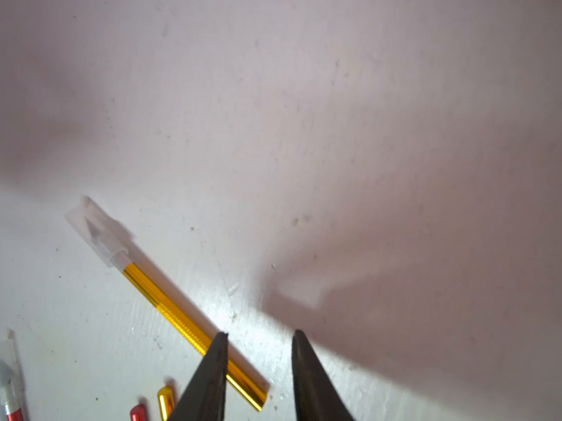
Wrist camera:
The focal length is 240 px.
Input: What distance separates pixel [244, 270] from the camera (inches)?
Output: 4.5
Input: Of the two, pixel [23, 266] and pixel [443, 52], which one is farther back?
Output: pixel [23, 266]
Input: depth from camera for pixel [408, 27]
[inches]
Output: 3.7
